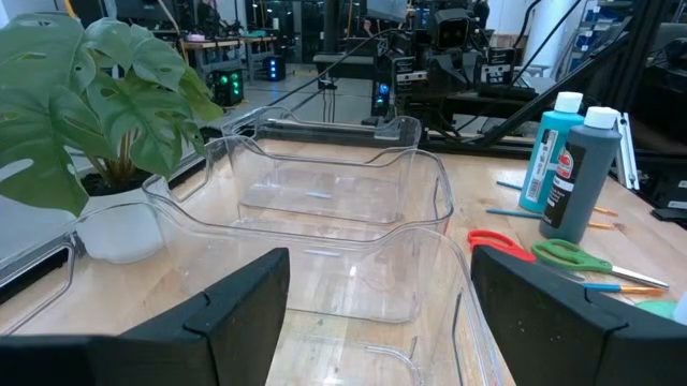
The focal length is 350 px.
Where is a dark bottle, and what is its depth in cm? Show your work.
Position in the image: (587, 153)
Edges: (554, 237), (606, 107)
Size in pixels = √((606 - 554)² + (237 - 107)²) = 140 px
Physical size ≈ 15.7 cm
Depth = focal length · physical size / size in pixels = 350 · 15.7 / 140 = 39.2 cm
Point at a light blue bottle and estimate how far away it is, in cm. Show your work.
Position in the image: (559, 119)
Edges: (523, 206), (575, 92)
Size in pixels = √((575 - 523)² + (206 - 92)²) = 125 px
Physical size ≈ 16.5 cm
Depth = focal length · physical size / size in pixels = 350 · 16.5 / 125 = 46.2 cm
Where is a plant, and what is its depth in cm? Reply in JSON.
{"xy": [122, 117], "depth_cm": 25.9}
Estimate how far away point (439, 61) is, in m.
0.502
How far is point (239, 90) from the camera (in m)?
4.904
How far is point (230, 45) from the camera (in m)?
4.878
